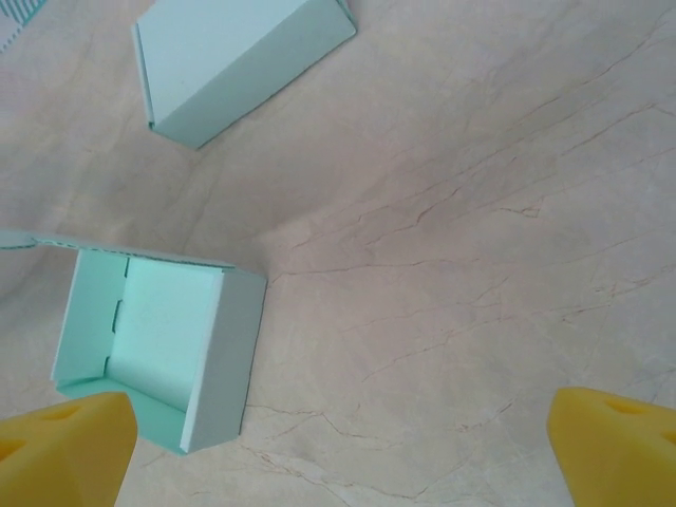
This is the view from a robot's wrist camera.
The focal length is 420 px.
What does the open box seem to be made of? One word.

Cardboard

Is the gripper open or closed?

The gripper is open.

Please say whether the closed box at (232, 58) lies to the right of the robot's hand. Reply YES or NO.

NO

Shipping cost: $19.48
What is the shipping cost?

The shipping cost is $19.48.

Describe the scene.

Two pale mint boxes sit on a beige, marble-look surface with darker veins. The one on the left is open and looks empty, while the other, near the top, appears closed. Two yellow gripper fingers show at the bottom corners.

